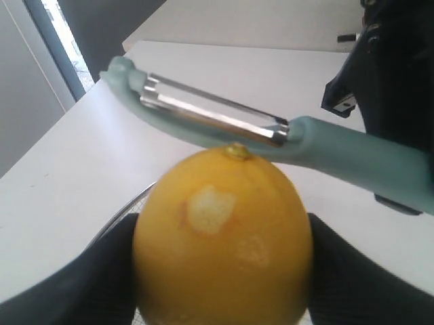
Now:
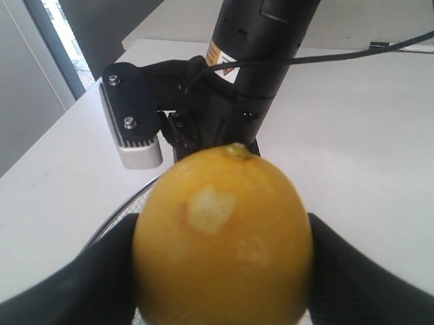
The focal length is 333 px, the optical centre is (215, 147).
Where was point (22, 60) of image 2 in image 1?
[21, 61]
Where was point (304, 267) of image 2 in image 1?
on the gripper
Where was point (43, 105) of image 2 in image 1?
[43, 107]
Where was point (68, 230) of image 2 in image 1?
[68, 233]
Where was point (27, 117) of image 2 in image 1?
[26, 118]
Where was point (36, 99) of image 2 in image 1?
[35, 100]
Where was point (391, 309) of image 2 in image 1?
on the gripper
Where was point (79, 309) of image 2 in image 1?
on the gripper
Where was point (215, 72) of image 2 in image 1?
moved
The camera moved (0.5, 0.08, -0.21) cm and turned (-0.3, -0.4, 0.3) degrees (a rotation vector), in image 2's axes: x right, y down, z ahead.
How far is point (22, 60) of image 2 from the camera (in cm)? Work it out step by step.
Same point in image 1: (21, 61)
Lens distortion: small
With the camera's turn undone = (21, 61) rotated by (0.3, 0.4, -0.3) degrees = (23, 60)
Parallax in x = 23 − 22 = 1 px, too small to triangulate
Depth by eye ≈ 70.1 cm
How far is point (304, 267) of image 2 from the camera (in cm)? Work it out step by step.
Same point in image 1: it moves with the camera, so can't triangulate
Depth by eye ≈ 9.1 cm
